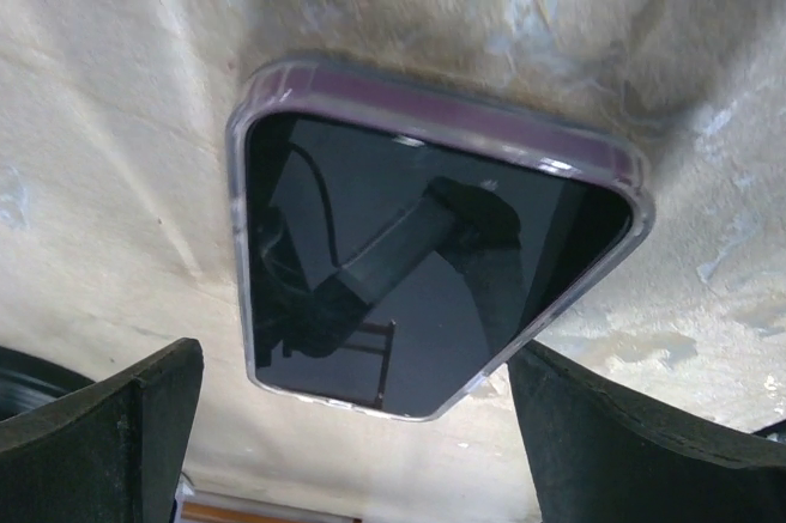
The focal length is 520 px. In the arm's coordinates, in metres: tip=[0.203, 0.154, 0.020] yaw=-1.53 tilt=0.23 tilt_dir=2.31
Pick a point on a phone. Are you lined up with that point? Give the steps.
Phone: pixel (418, 269)
Where the gripper would land: (358, 334)
Offset right in the image ≈ 0.014 m
Offset up in the image ≈ 0.036 m
Image right, in the arm's axes = (cos(yaw), sin(yaw)) = (cos(-1.53), sin(-1.53)) = (0.041, -0.999)
Image up, in the arm's axes = (-sin(yaw), cos(yaw)) = (0.999, 0.041)
Move = offset right × image right + offset up × image up = 0.014 × (0.041, -0.999) + 0.036 × (0.999, 0.041) = (0.037, -0.013) m
Goal = tip + move = (0.203, 0.154) + (0.037, -0.013) = (0.240, 0.141) m
Length of the move = √(0.037² + (-0.013)²) = 0.039 m
Lined up (within 0.02 m)? 0.039 ≥ 0.02, so no
